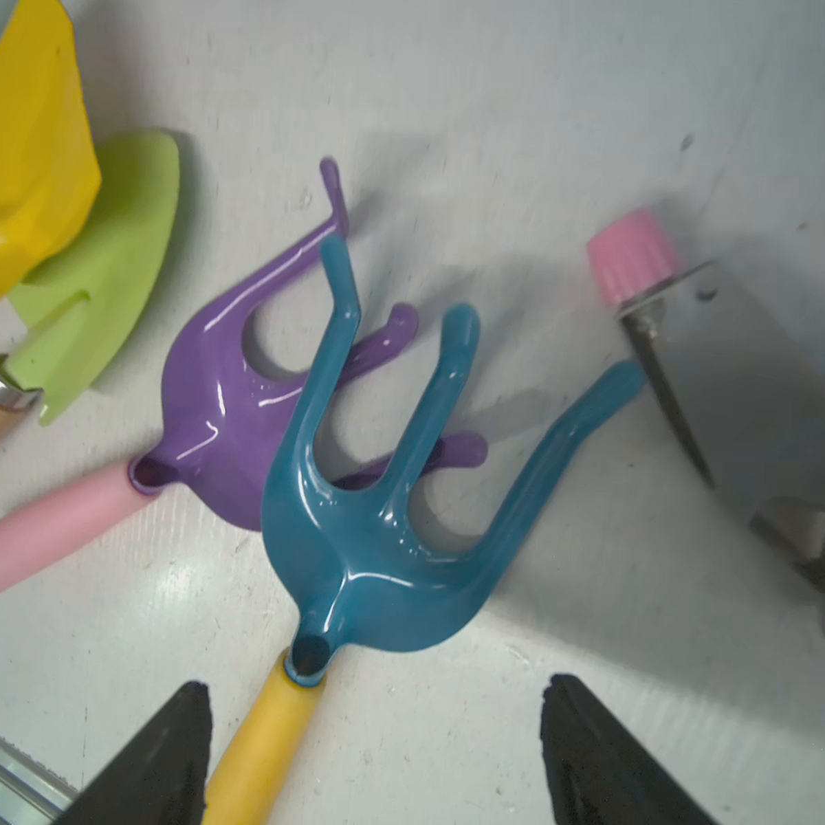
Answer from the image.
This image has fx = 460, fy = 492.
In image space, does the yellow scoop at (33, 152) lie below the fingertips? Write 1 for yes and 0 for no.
0
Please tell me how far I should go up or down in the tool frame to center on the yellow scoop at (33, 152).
up 97 mm
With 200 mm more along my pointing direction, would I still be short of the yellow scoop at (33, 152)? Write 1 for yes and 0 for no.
0
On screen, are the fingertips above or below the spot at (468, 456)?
below
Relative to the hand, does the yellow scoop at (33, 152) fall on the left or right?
left
